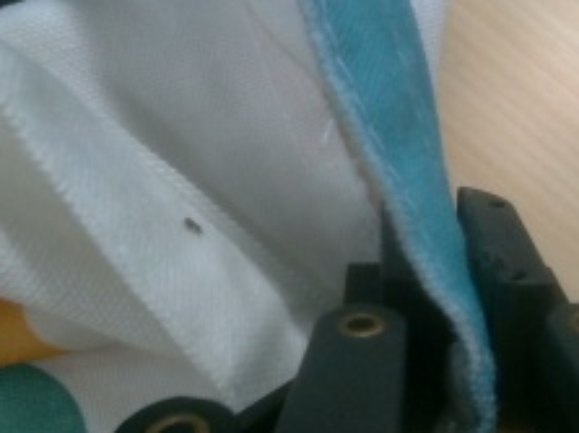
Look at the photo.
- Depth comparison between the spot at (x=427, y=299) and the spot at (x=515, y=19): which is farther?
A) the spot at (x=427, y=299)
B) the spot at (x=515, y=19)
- B) the spot at (x=515, y=19)
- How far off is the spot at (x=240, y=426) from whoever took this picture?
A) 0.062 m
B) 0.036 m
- A) 0.062 m
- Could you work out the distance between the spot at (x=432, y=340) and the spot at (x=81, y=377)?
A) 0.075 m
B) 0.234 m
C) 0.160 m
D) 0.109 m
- A) 0.075 m
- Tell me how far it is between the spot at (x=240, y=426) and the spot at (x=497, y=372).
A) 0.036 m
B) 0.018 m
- A) 0.036 m
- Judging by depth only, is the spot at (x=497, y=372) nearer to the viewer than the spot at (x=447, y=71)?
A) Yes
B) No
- A) Yes
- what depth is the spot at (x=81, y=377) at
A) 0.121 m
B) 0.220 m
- A) 0.121 m
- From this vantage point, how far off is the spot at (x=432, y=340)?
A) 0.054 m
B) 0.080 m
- B) 0.080 m
